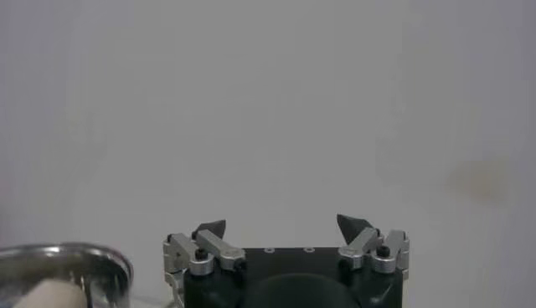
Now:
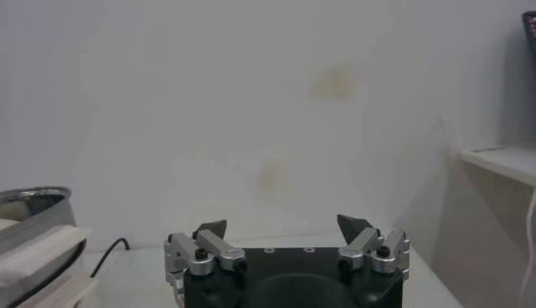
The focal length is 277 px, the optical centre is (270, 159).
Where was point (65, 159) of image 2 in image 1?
[141, 198]
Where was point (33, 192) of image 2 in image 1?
[99, 249]
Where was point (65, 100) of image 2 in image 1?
[152, 139]
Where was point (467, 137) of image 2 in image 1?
out of view
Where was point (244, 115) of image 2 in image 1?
[342, 188]
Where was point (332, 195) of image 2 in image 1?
out of view
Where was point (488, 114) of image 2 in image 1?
out of view
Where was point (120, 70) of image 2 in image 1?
[210, 117]
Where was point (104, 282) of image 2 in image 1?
out of view
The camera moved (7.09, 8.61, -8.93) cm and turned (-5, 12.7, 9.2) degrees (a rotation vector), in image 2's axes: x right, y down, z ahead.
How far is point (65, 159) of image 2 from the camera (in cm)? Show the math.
Match in image 1: (141, 198)
Lens distortion: small
With the camera's turn undone = (141, 198) rotated by (5, -12.7, -9.2) degrees = (66, 205)
Parallax in y = 205 - 159 = 46 px
Pixels from centre = 205 - 159 = 46 px
Depth = (focal length * move down - pixels from centre * move ahead) / parallax = (277 * 8.61 - 46 * (-8.93)) / 46 = (2384.97 - (-410.78)) / 46 = 2795.75 / 46 = 60.8 cm
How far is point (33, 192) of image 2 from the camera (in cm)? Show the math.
Match in image 1: (99, 249)
Lens distortion: small
With the camera's turn undone = (99, 249) rotated by (5, -12.7, -9.2) degrees = (26, 271)
Parallax in y = 271 - 192 = 79 px
Pixels from centre = 271 - 159 = 112 px
Depth = (focal length * move down - pixels from centre * move ahead) / parallax = (277 * 8.61 - 112 * (-8.93)) / 79 = (2384.97 - (-1000.16)) / 79 = 3385.13 / 79 = 42.8 cm
